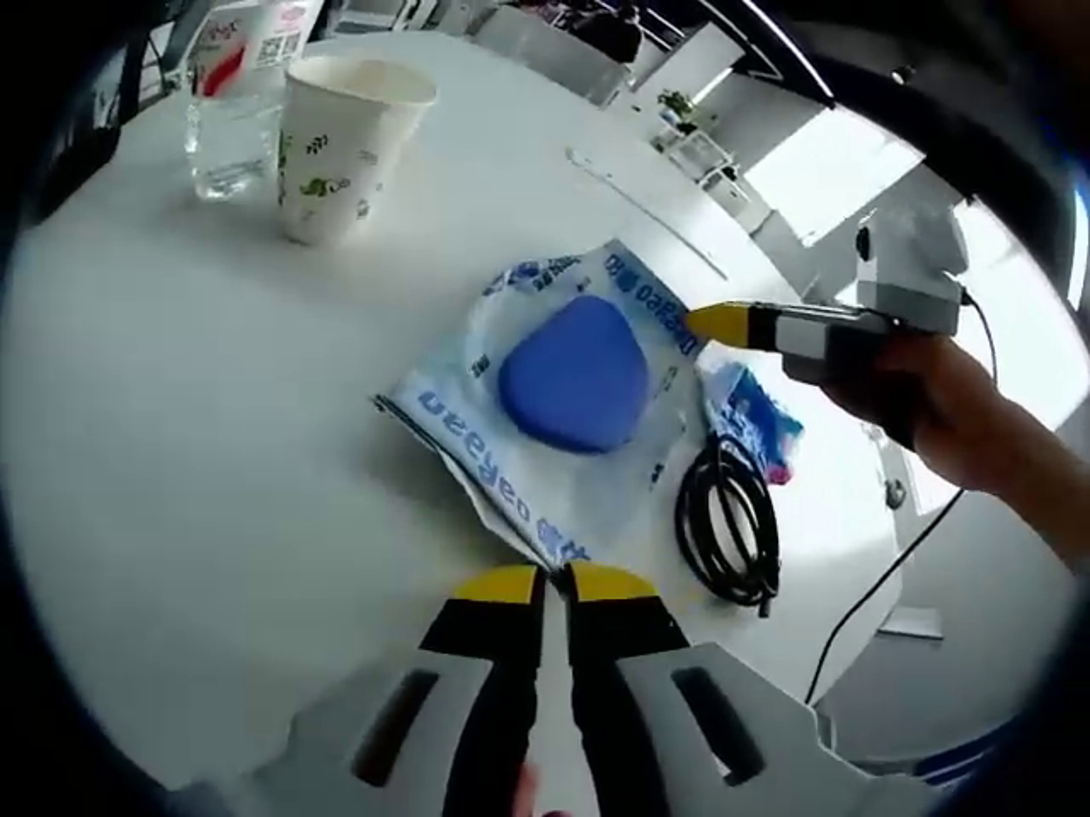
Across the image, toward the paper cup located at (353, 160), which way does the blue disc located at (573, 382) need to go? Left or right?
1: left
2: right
1

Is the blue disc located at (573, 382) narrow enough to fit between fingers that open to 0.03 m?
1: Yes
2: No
2

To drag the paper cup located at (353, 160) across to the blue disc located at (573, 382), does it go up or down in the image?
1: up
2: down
2

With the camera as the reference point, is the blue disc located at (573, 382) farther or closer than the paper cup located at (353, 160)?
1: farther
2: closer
1

